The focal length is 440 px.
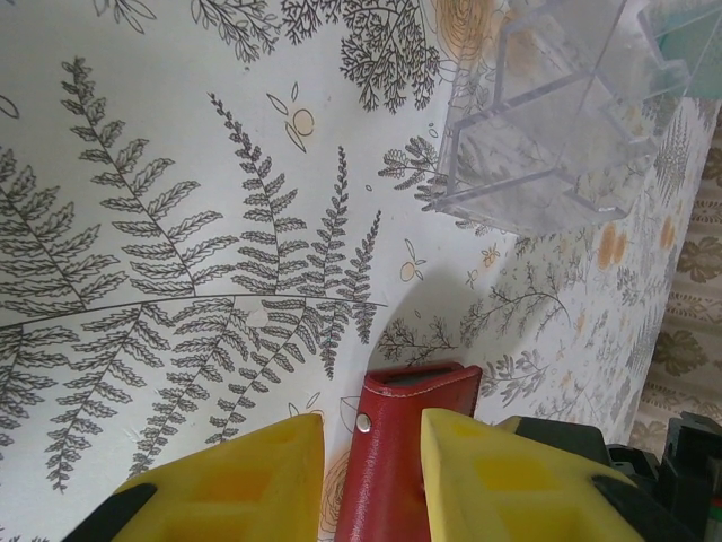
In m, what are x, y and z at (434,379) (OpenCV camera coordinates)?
(0.029, 0.044, 0.180)

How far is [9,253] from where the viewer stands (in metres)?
0.084

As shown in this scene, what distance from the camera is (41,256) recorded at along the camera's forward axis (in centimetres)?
8.8

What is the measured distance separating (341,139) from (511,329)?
0.169m

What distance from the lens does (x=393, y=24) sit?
0.142 meters

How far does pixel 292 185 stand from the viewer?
0.128 metres

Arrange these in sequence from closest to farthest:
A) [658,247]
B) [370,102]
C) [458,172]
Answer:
[370,102] < [458,172] < [658,247]

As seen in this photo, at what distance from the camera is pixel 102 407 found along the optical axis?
10.2 cm

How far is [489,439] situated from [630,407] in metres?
0.621

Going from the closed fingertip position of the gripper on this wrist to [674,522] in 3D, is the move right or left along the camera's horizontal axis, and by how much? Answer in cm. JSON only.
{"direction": "right", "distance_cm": 3.6}

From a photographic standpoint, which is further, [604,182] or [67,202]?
[604,182]

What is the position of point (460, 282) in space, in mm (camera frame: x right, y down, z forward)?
(45, 5, 205)

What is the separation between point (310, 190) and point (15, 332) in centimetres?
7.9

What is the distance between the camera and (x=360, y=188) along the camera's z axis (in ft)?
0.482

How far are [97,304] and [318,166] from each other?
2.75 inches

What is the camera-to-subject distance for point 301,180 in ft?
0.426

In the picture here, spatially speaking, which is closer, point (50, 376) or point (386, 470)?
point (50, 376)

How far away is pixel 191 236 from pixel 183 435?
0.055 m

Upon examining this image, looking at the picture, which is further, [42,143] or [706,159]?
[706,159]

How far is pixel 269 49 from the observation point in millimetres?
113

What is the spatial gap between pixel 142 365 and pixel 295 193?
0.061 meters

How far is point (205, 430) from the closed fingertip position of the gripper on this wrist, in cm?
5.7

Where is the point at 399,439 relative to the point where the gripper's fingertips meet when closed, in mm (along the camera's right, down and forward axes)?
(11, 28, 68)

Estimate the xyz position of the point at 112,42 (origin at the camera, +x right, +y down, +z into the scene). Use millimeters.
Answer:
(-52, -47, 89)

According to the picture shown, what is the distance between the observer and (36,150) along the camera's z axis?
84mm

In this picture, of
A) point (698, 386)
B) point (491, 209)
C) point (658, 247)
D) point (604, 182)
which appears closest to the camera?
point (491, 209)

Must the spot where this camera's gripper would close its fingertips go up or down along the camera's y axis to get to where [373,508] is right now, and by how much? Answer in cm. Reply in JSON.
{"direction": "down", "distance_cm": 5.4}
